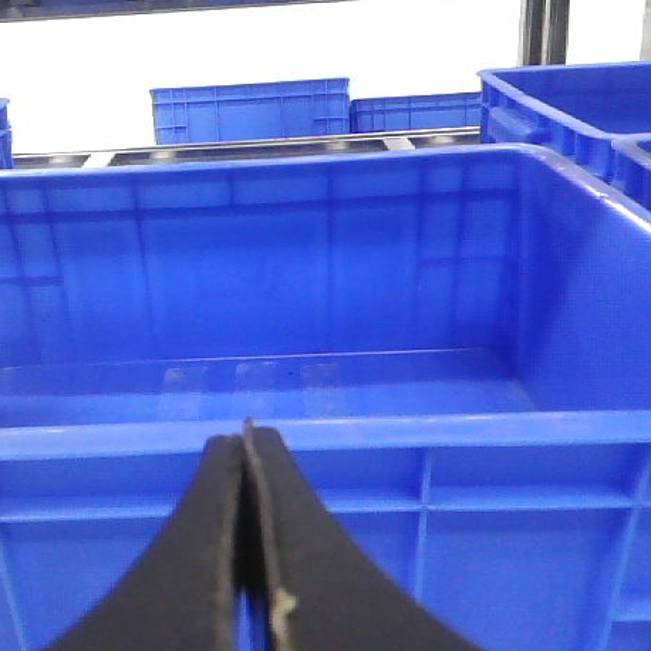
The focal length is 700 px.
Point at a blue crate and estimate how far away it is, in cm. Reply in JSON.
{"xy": [302, 107], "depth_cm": 149.5}
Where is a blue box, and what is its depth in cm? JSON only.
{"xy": [425, 111], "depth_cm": 179.4}
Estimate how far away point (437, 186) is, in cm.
49.2
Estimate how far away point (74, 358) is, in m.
0.557
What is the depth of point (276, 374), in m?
0.531
